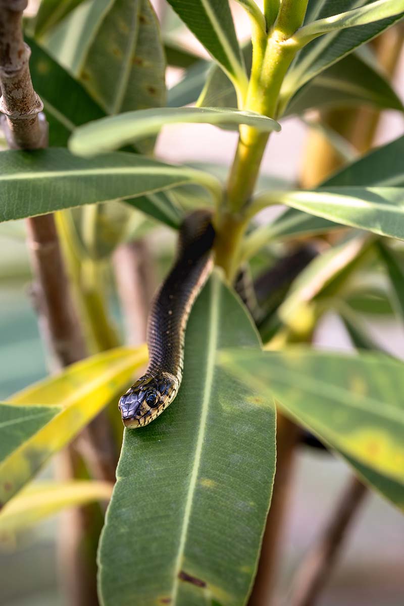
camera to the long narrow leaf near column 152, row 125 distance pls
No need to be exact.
251 millimetres.
